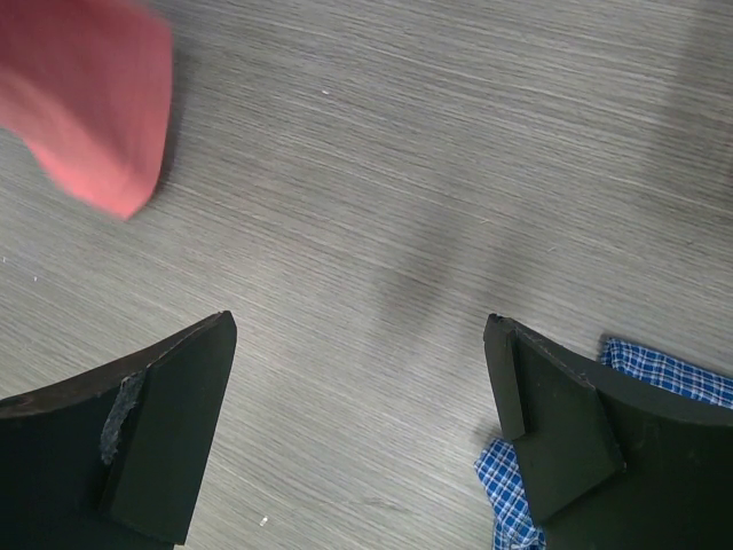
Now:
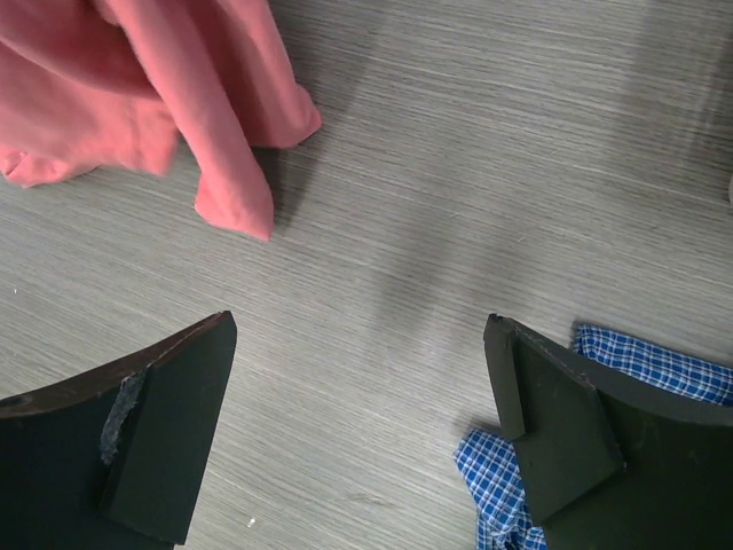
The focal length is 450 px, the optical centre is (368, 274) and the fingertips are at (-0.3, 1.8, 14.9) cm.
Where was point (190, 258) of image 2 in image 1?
[213, 254]
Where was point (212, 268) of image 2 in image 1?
[235, 265]
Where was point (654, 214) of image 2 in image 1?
[690, 230]
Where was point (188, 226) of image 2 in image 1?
[212, 221]
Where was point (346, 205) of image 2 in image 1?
[373, 207]
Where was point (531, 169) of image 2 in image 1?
[565, 178]
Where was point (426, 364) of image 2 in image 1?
[448, 371]
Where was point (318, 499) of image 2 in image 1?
[333, 501]
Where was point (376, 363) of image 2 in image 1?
[397, 368]
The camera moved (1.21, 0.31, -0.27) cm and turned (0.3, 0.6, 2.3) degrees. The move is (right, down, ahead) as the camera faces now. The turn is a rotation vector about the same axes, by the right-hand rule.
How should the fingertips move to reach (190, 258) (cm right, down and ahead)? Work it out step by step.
In image 1: (213, 254)
Lens distortion: small
With the camera's turn undone = (213, 254) rotated by (-0.3, -0.6, -2.3) degrees = (207, 263)
Disparity in x = 207 − 190 = 17 px
Pixels from centre = 207 − 368 = -161 px
Depth = (focal length × move right − pixels from centre × move ahead) / disparity = (450 × 1.21 − (-161) × (-0.27)) / 17 = (544.5 − 43.47) / 17 = 501.03 / 17 = 29.5 cm
Right of the camera = (x − centre x) × depth / focal length = (190 − 368) × 29.5 / 450 = -11.7 cm
Down from the camera = (y − centre y) × depth / focal length = (258 − 274) × 29.5 / 450 = -1.0 cm
Offset = (right, down, depth) − fingertips = (-11.7, -1.0, 29.5) − (-0.3, 1.8, 14.9) = (-11.4, -2.8, 14.6) cm
Between the fingers? no
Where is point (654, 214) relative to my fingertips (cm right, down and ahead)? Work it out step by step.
In image 1: (690, 230)
Lens distortion: small
With the camera's turn undone = (690, 230) rotated by (-0.3, -0.6, -2.3) degrees = (681, 220)
Disparity in x = 681 − 654 = 27 px
Pixels from centre = 681 − 368 = 313 px
Depth = (focal length × move right − pixels from centre × move ahead) / disparity = (450 × 1.21 − 313 × (-0.27)) / 27 = (544.5 − (-84.51)) / 27 = 629.01 / 27 = 23.3 cm
Right of the camera ≈ 15.0 cm
Down from the camera ≈ -3.1 cm
Offset = (right, down, depth) − fingertips = (15.0, -3.1, 23.3) − (-0.3, 1.8, 14.9) = (15.3, -4.9, 8.4) cm
Between the fingers? no
